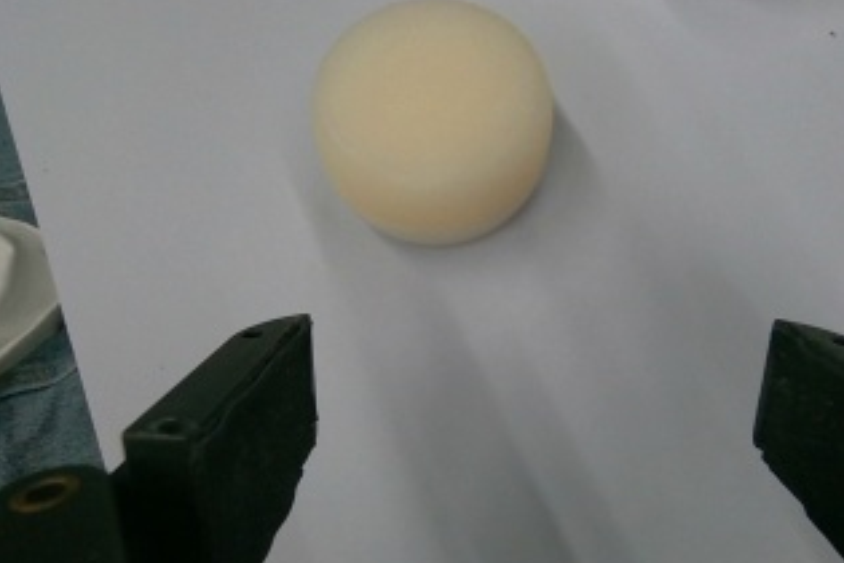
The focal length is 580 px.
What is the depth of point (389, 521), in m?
0.153
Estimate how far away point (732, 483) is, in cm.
15.2
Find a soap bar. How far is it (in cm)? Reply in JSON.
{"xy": [435, 103], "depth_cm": 15.1}
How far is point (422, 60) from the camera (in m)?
0.155
